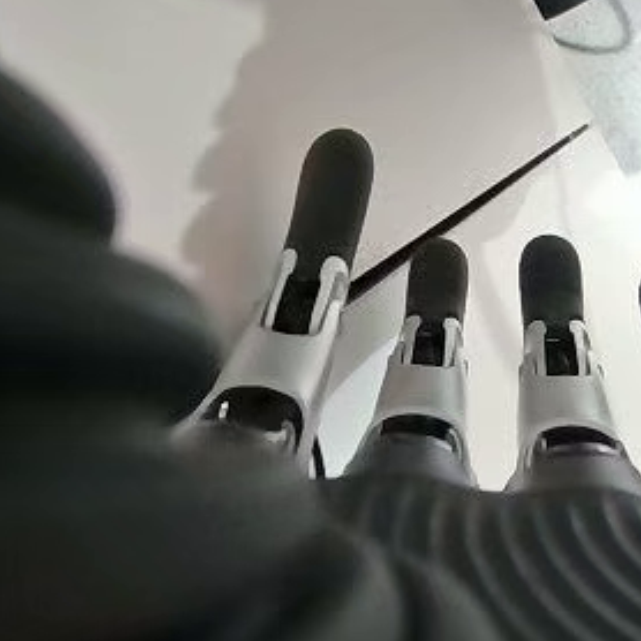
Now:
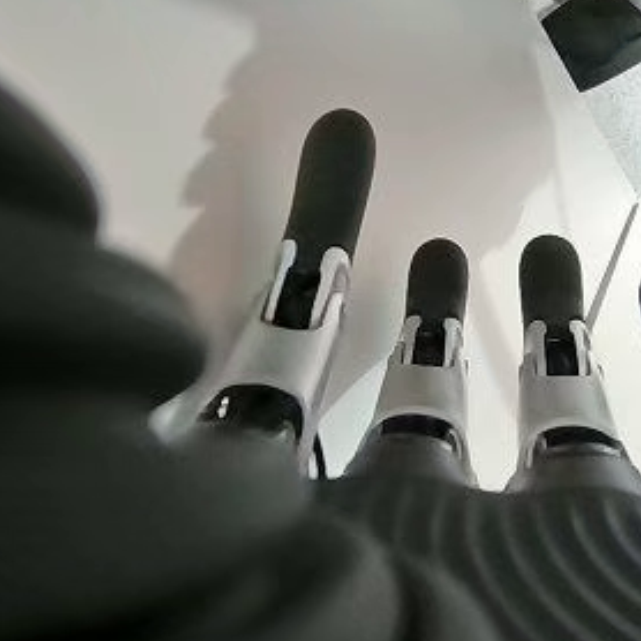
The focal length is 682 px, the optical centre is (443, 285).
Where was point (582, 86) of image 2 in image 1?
[550, 14]
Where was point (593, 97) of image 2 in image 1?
[558, 28]
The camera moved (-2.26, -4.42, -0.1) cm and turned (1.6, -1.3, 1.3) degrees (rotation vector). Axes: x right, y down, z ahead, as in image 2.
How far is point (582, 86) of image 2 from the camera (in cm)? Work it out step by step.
In image 1: (550, 14)
Lens distortion: small
Without the rotation = (550, 14) rotated by (-1.6, 1.3, -1.3) degrees = (559, 32)
Parallax in y = 32 − 86 = -54 px
Pixels from centre = 32 − 285 = -253 px
Depth = (focal length × move down − pixels from centre × move ahead) / parallax = (682 × (-4.42) − (-253) × (-0.1)) / (-54) = (-3014.44 − 25.3) / (-54) = -3039.74 / (-54) = 56.3 cm
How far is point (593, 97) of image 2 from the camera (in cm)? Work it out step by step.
In image 1: (558, 28)
Lens distortion: small
Without the rotation = (558, 28) rotated by (-1.6, 1.3, -1.3) degrees = (567, 46)
Parallax in y = 46 − 97 = -51 px
Pixels from centre = 46 − 285 = -239 px
Depth = (focal length × move down − pixels from centre × move ahead) / parallax = (682 × (-4.42) − (-239) × (-0.1)) / (-51) = (-3014.44 − 23.9) / (-51) = -3038.34 / (-51) = 59.6 cm
